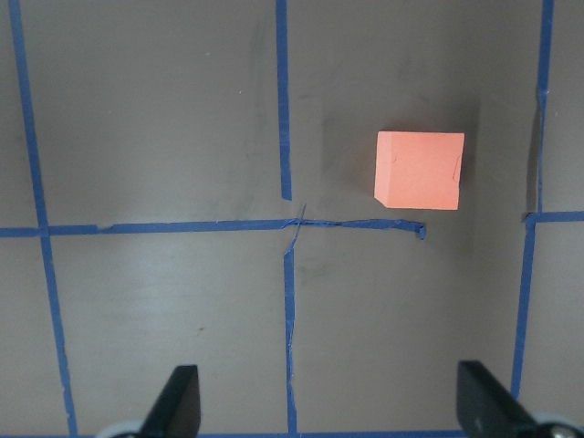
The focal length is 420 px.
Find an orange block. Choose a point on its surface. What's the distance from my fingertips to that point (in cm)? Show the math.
Where the fingertips would meet: at (325, 371), depth: about 16.0 cm
Orange block: at (418, 163), depth: about 35.4 cm
Forward = object depth - fingertip depth = 35.4 - 16.0 = 19.4 cm
Right of the fingertips: about 9.2 cm
Down from the fingertips: about -10.4 cm
Total distance = sqrt(forward^2 + right^2 + down^2) = sqrt(19.4^2 + 9.2^2 + (-10.4)^2) = 23.9 cm
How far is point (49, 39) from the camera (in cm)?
39.1
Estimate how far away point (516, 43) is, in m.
0.387
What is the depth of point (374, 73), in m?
0.395
